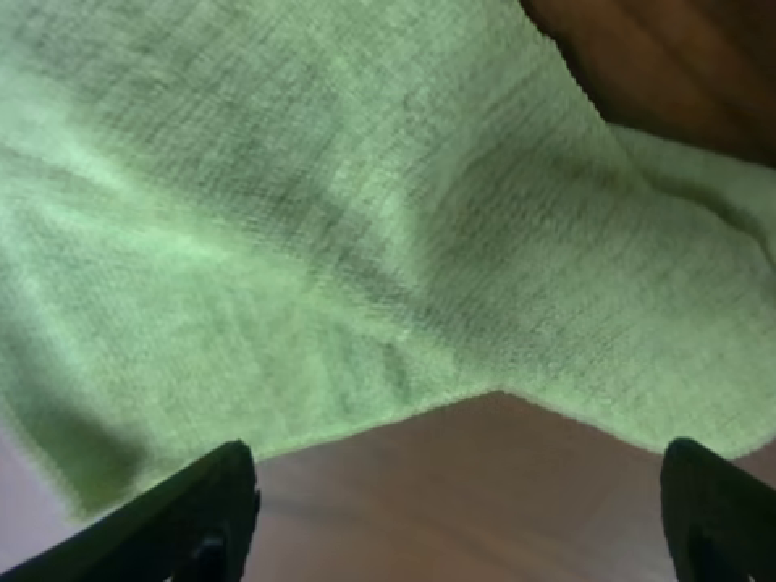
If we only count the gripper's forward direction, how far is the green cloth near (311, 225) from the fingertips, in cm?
8.4 cm

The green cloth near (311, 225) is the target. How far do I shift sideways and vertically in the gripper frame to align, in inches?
1.7 in to the left, then 0.8 in up

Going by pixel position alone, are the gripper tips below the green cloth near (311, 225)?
yes

